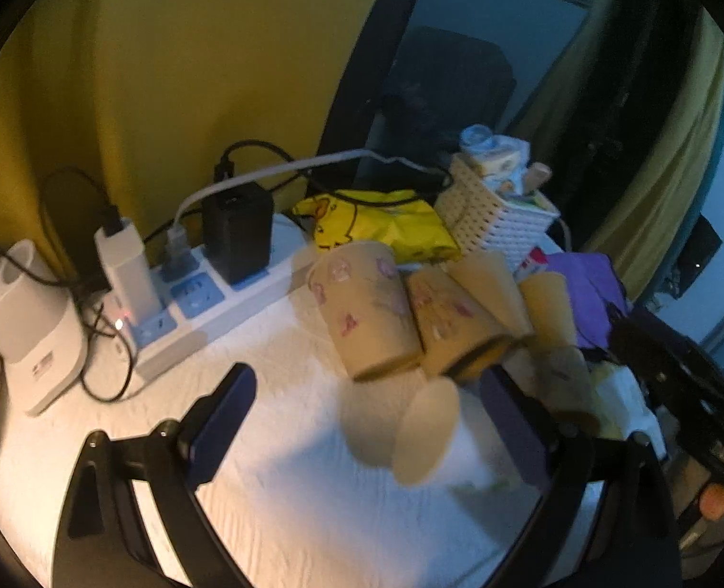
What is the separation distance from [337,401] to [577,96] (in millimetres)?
1012

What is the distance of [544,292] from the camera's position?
0.246 metres

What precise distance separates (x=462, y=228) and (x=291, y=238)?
0.164 metres

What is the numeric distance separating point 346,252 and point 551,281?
0.207 meters

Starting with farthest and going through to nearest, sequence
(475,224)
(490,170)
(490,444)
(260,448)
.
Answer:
(475,224) → (490,170) → (260,448) → (490,444)

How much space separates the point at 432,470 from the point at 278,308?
0.546 ft

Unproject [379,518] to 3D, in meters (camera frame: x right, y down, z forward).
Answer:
(0.011, 0.143, 0.145)

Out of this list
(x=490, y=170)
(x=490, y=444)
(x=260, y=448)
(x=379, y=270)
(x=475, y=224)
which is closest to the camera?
(x=490, y=444)

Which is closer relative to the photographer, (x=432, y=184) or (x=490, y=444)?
(x=490, y=444)

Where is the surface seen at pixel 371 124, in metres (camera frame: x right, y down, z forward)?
(0.009, -0.171, 0.259)

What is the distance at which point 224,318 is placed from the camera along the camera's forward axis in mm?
192

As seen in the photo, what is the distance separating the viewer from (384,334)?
17.7cm

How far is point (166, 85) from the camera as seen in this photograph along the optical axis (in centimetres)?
10.6

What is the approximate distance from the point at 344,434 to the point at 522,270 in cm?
26.6

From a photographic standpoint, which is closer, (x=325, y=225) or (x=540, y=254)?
(x=325, y=225)

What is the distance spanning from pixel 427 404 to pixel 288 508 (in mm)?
109

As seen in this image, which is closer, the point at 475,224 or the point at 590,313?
the point at 475,224

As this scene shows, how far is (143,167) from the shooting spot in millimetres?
136

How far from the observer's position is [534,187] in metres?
0.248

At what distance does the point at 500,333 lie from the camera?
175 mm

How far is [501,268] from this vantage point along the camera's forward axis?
0.235 metres

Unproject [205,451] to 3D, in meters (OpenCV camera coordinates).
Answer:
(-0.046, 0.046, 0.068)

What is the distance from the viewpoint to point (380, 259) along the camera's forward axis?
20.0cm
